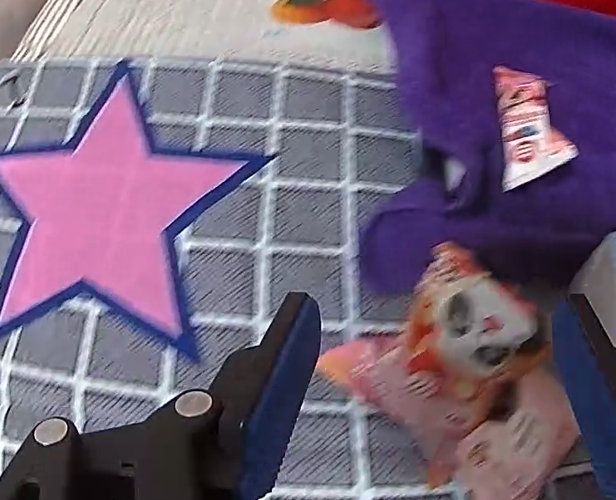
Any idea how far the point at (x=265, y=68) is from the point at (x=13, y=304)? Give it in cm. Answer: I'd say 20.5 cm.
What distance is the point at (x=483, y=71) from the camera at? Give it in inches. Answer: Estimated at 12.1 in.
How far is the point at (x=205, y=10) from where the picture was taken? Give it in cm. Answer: 34.4 cm or so.
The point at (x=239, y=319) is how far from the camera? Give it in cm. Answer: That's 23.8 cm.
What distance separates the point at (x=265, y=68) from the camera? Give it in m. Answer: 0.305 m from the camera.
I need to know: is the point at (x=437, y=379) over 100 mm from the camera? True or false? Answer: true
